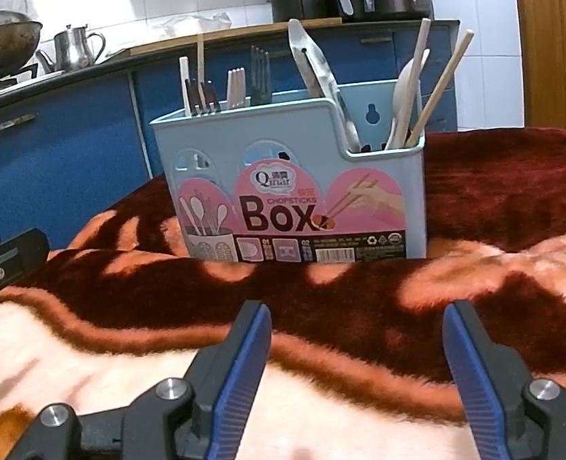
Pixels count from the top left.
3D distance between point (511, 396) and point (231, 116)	9.1 in.
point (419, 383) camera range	6.4 in.
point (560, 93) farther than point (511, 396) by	38.2 in.
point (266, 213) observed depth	11.1 in.
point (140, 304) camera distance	10.7 in.
